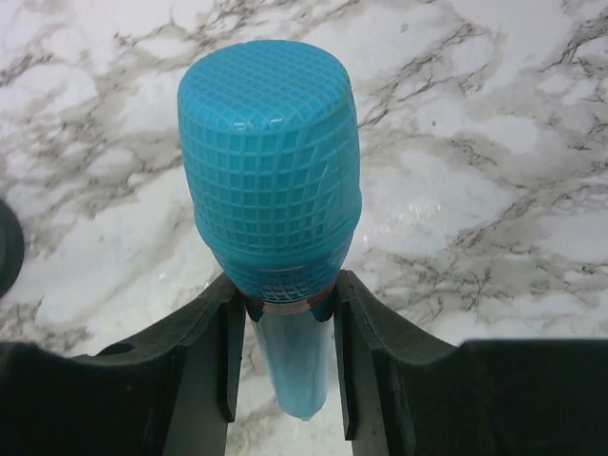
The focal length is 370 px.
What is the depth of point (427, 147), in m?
0.30
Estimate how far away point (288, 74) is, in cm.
7.6
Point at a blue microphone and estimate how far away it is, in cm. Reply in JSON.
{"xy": [267, 114], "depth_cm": 6.7}
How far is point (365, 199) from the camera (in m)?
0.30
